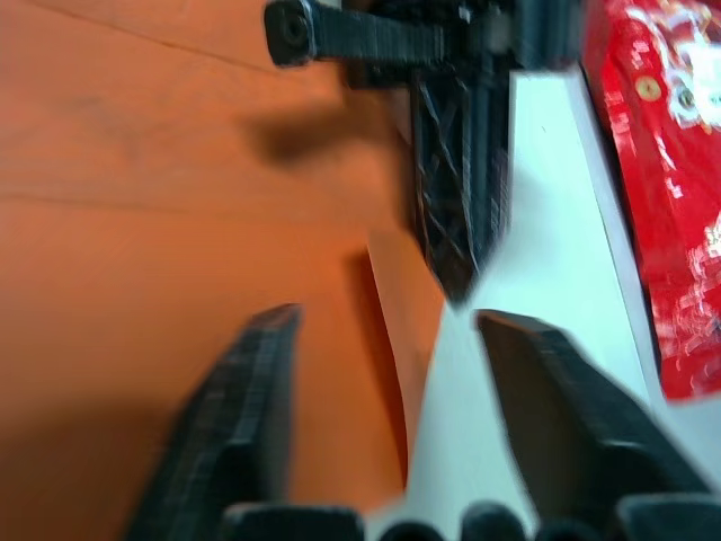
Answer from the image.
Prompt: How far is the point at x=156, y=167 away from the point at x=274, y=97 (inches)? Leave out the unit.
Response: 1.9

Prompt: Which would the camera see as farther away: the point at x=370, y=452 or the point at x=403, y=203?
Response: point at x=403, y=203

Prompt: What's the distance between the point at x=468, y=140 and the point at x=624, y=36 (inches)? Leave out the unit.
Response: 9.2

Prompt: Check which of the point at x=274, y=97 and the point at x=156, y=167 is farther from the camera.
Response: point at x=274, y=97

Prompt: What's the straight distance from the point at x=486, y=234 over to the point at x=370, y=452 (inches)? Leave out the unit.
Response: 3.0

